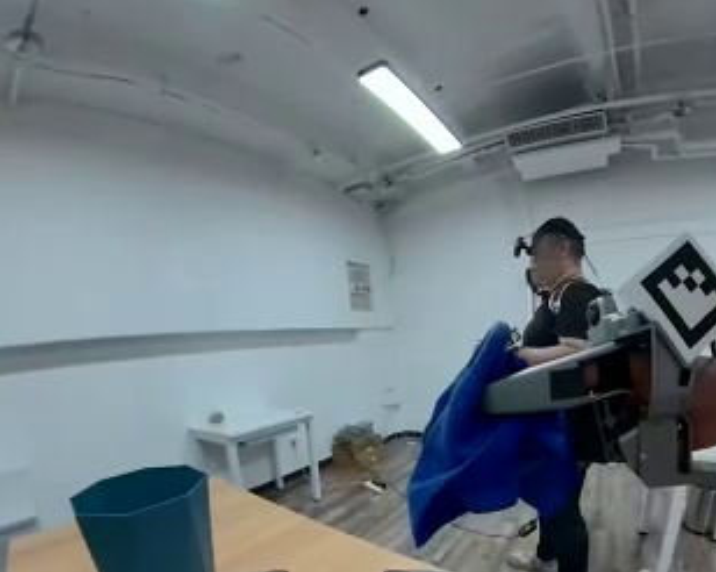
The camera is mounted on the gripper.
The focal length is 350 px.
> Say the depth of point (373, 470). Answer in centimeters.
316
> Point (456, 528) — depth? Answer in centimeters.
191
> Answer this for the image: point (598, 263) closer to the camera than point (168, 375)? Answer yes or no.
no
